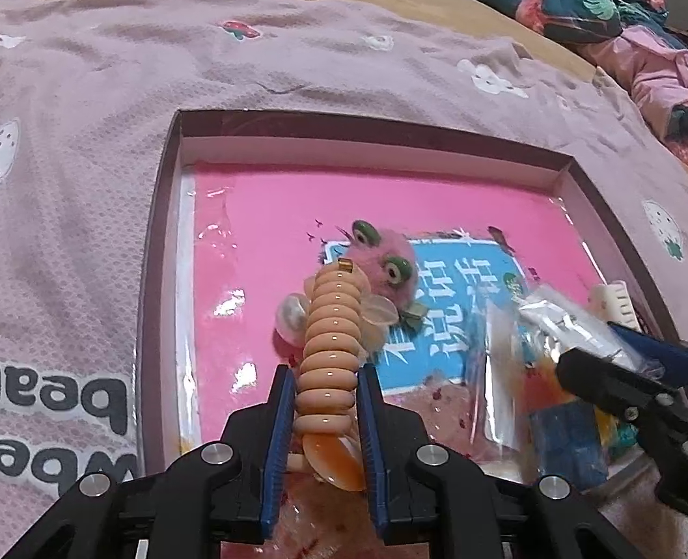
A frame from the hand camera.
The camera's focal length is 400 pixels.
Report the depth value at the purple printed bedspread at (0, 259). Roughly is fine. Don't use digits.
Fourteen centimetres.
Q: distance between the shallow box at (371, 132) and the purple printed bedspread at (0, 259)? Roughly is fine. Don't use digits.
Twenty-two centimetres.
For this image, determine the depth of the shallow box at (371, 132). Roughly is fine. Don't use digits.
Twenty-three centimetres.
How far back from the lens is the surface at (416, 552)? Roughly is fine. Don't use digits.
Ten centimetres.
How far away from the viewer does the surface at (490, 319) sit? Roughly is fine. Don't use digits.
Eighteen centimetres.
